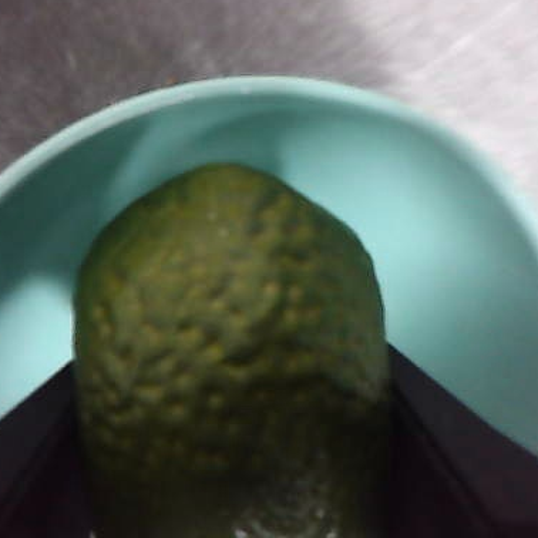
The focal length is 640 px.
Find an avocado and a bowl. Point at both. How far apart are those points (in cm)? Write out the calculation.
Avocado: pixel (234, 375), depth ≈ 7.7 cm
Bowl: pixel (480, 299), depth ≈ 14.3 cm
Difference in the image plane ≈ 5.4 cm
Depth difference = 14.3 - 7.7 = 6.6 cm
Distance = √(difference in the image plane² + depth difference²) = √(5.4² + 6.6²) = 8.5 cm
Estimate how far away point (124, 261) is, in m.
0.087
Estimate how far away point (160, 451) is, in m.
0.077
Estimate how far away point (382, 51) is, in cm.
16.1
